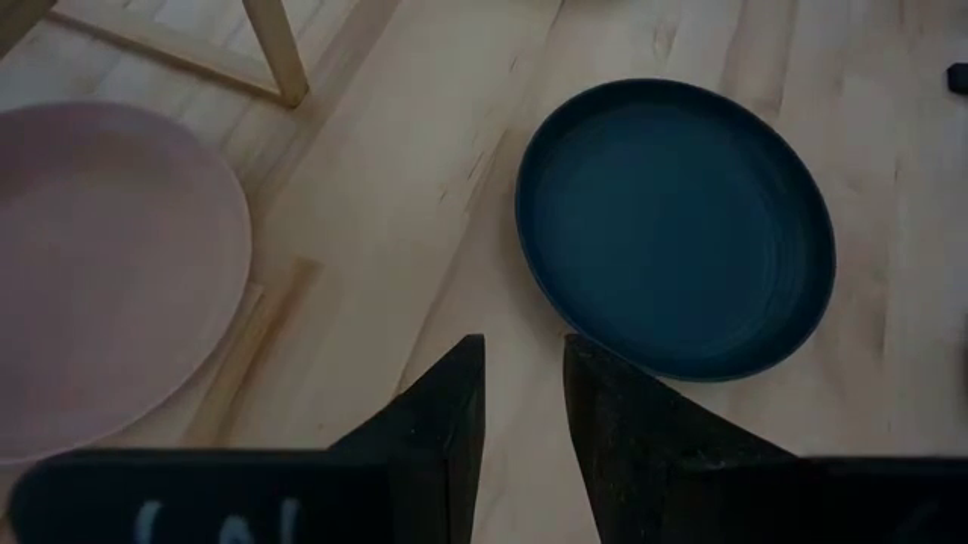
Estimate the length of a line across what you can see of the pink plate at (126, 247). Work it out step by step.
Physical size ~ 18.0 cm
Edge pixels: (125, 106), (125, 425)
Apparent size = 425 - 106 = 319 px
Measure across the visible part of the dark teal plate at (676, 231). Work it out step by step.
Physical size ~ 19.9 cm
Edge pixels: (528, 146), (823, 310)
Apparent size = sqrt((823 - 528)**2 + (310 - 146)**2) = 338 px
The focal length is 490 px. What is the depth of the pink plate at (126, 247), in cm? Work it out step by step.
Depth = focal length * physical size / apparent size = 490 * 18.0 / 319 = 27.6 cm
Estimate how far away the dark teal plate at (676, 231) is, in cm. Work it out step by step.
Depth = focal length * physical size / apparent size = 490 * 19.9 / 338 = 28.8 cm
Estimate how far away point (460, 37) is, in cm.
35.7
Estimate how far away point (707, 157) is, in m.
0.332
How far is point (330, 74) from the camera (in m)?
0.333
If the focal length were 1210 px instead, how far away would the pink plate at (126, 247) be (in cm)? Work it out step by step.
Depth = focal length * physical size / apparent size = 1210 * 18.0 / 319 = 68.3 cm
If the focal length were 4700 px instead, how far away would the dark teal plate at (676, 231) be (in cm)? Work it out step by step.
Depth = focal length * physical size / apparent size = 4700 * 19.9 / 338 = 276.7 cm
